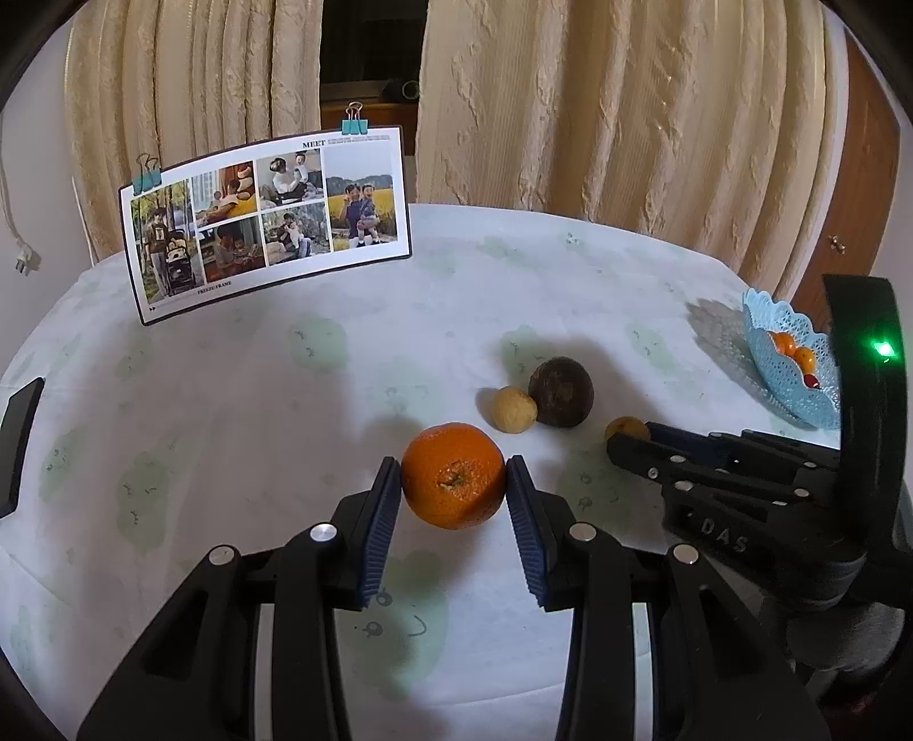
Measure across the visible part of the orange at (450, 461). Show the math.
Real span ~ 3.6 cm
Opposite edges: (443, 425), (463, 527)
Apparent span = sqrt((463 - 443)**2 + (527 - 425)**2) = 104 px
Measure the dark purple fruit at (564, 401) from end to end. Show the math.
Real span ~ 4.3 cm
Opposite edges: (550, 359), (573, 426)
Apparent span = sqrt((573 - 550)**2 + (426 - 359)**2) = 71 px
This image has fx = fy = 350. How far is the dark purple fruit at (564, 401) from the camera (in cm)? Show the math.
Depth = focal length * real span / apparent span = 350 * 4.3 / 71 = 21.2 cm
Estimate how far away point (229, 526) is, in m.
0.138
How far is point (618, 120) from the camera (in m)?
0.546
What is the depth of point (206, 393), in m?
0.199
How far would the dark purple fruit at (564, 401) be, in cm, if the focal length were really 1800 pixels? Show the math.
Depth = focal length * real span / apparent span = 1800 * 4.3 / 71 = 109.0 cm
